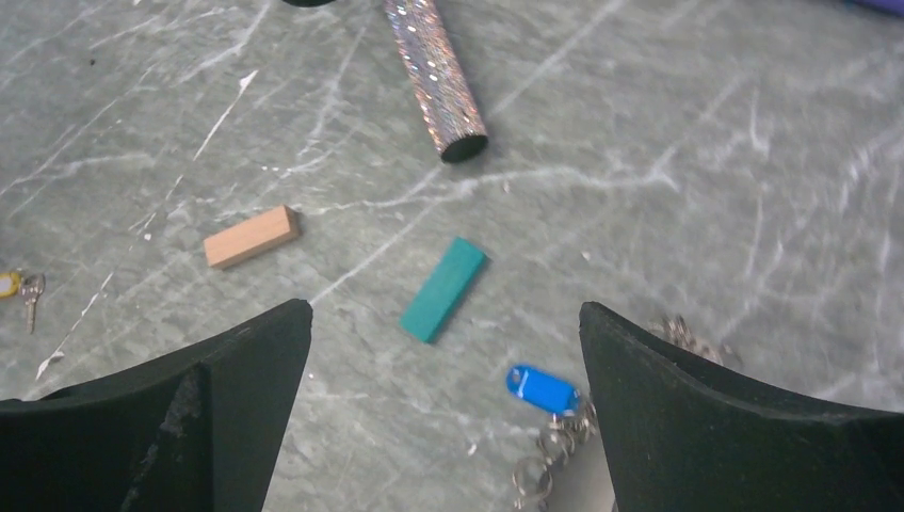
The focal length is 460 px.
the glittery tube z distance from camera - 32.7 cm
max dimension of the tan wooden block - 7.9 cm
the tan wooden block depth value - 36.2 cm
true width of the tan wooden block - 2.9 cm
